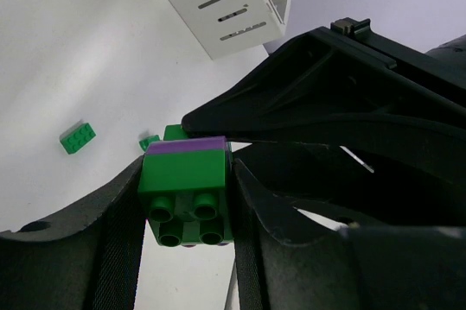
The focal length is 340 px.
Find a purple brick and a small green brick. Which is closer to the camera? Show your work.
Purple brick: pixel (210, 142), depth ~ 13.5 cm
Small green brick: pixel (76, 140), depth ~ 32.0 cm
Compare the depths: 13.5 < 32.0
Closer to the camera: purple brick
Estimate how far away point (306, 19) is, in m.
0.737
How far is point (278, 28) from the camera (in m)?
0.486
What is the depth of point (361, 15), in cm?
69.9
